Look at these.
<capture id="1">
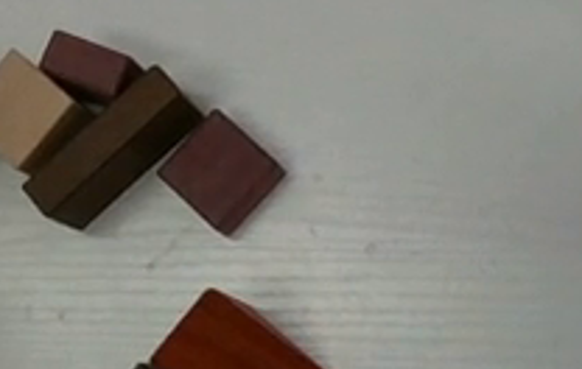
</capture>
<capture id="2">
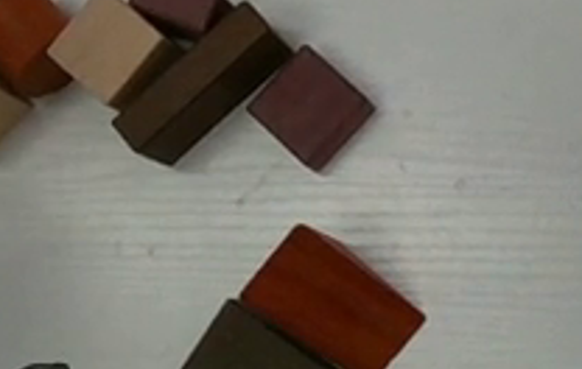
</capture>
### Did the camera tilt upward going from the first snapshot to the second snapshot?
no

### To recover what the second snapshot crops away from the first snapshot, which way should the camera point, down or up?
up

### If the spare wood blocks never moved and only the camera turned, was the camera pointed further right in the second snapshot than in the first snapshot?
no

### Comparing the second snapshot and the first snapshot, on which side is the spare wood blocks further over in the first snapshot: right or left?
left

